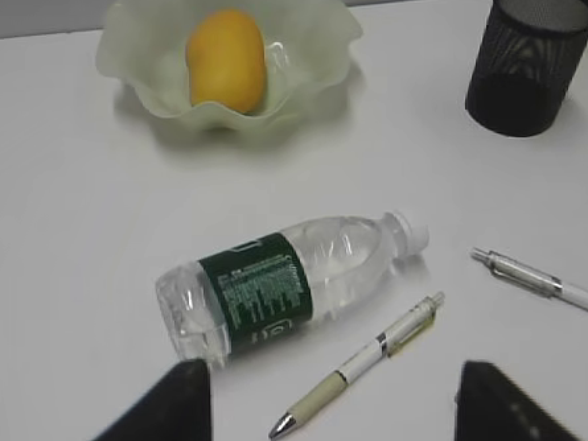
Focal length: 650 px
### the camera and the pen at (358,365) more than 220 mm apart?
Yes.

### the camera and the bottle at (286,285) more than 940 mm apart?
No.

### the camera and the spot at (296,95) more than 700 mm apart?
No.

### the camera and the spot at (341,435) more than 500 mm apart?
No.

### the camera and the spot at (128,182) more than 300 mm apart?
Yes.

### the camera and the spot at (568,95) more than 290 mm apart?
Yes.

